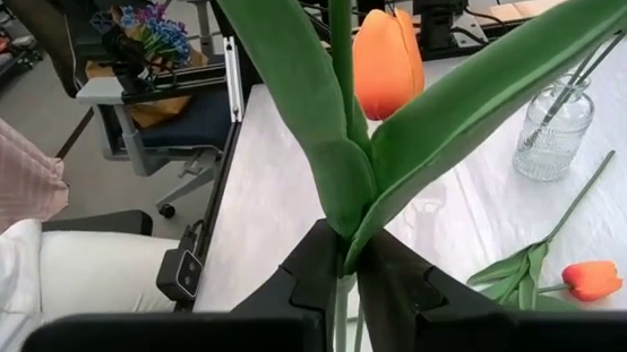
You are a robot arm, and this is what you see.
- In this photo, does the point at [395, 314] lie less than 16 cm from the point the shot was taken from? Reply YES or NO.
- YES
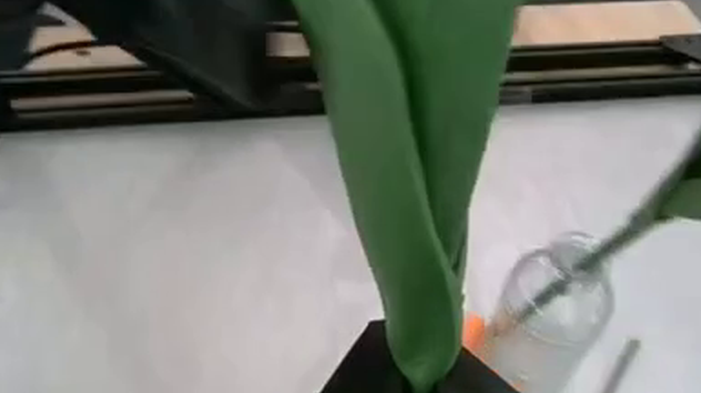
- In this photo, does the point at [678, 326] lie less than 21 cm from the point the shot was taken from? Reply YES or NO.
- NO
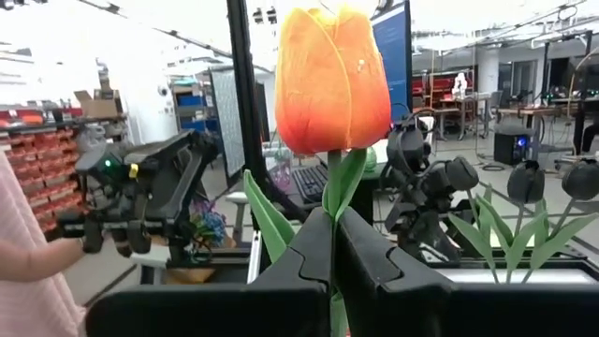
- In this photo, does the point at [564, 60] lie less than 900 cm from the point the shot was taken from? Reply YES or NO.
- YES
